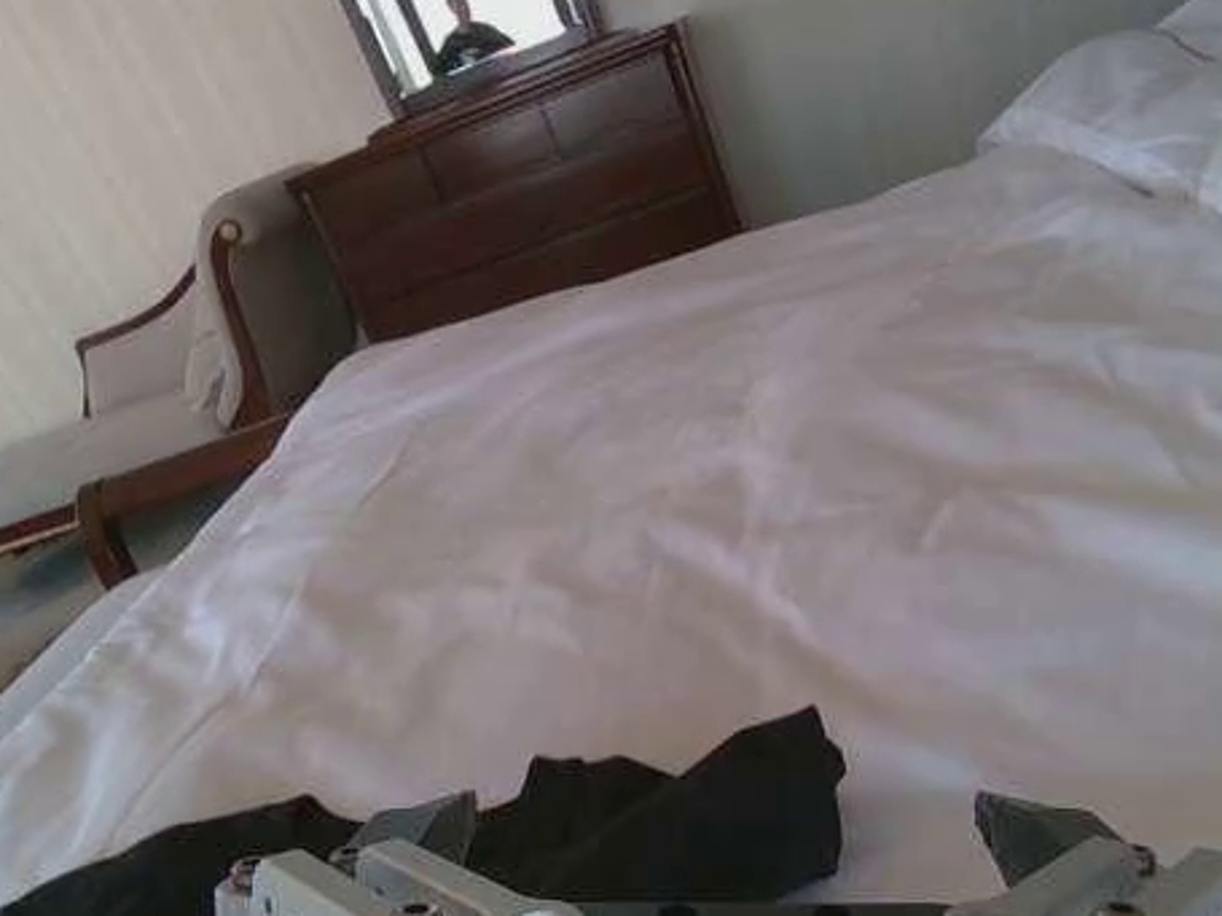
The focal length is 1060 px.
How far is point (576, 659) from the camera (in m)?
0.648
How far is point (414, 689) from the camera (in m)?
0.679
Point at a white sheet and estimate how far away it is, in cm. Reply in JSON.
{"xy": [1123, 517], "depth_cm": 58.0}
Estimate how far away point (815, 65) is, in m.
3.152
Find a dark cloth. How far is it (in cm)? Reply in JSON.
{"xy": [471, 41], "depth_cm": 313.7}
